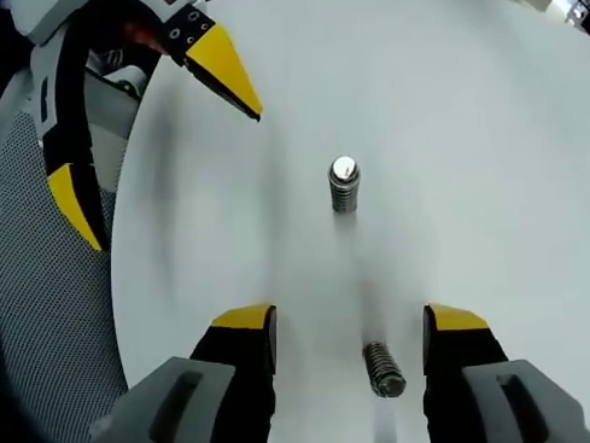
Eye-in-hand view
**How far is pixel [510, 27] from where the picture was taken?**
18.5 centimetres

**How far is pixel [245, 10] from me, looking through this camera?**
25.5 centimetres

**Next, the distance between pixel [510, 27] and pixel [292, 36].**
32.6 centimetres

